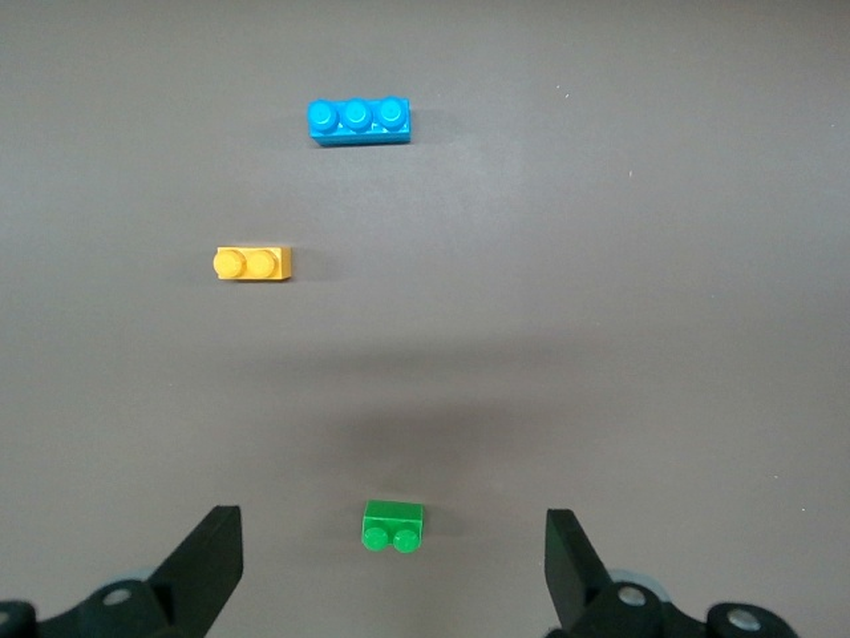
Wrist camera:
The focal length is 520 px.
Input: need width of the green brick
(in metres) Format: JSON
Output: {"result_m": 0.065}
